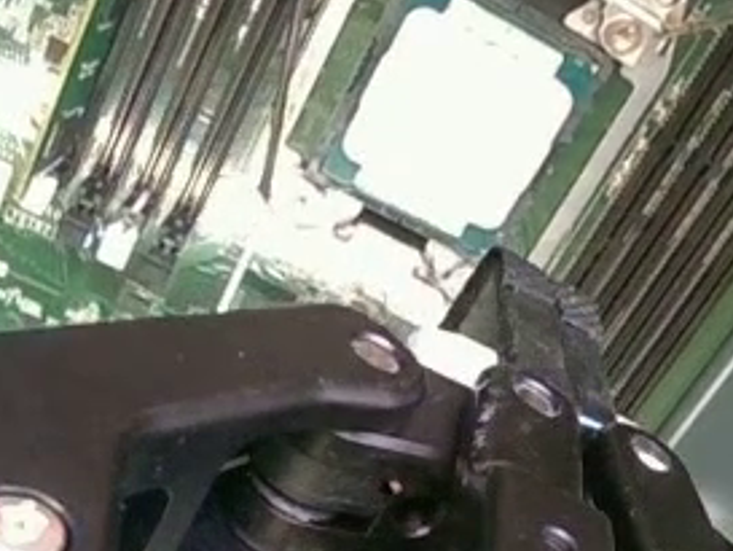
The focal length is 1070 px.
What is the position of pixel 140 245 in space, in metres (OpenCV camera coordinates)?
(-0.053, -0.006, 0.259)

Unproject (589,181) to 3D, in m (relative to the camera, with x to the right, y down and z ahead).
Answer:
(0.055, -0.023, 0.260)

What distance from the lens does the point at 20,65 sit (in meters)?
0.260

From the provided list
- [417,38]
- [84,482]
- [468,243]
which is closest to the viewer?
[84,482]

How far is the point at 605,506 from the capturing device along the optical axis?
12.0 cm

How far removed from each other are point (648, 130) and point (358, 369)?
0.544ft

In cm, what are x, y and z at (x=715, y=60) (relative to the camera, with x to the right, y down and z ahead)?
(8.1, -5.0, 24.6)

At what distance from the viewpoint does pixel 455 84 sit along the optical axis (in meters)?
0.246

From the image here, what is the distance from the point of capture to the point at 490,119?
249mm

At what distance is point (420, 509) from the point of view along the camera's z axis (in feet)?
0.380

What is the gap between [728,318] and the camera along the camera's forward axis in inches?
10.75

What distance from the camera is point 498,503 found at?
0.310 ft

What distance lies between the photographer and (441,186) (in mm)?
256

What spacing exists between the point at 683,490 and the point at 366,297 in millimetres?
154

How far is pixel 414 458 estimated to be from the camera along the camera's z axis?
0.367 ft

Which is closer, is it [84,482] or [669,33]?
[84,482]

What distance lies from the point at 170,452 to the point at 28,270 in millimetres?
200

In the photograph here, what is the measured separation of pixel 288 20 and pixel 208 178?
0.141 ft

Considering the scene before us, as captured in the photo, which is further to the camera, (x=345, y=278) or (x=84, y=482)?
(x=345, y=278)

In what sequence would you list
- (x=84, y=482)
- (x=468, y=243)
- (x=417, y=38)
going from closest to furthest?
(x=84, y=482), (x=417, y=38), (x=468, y=243)

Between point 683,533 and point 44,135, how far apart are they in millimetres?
165

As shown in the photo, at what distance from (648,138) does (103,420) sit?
0.197 m

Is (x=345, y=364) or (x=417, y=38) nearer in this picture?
(x=345, y=364)
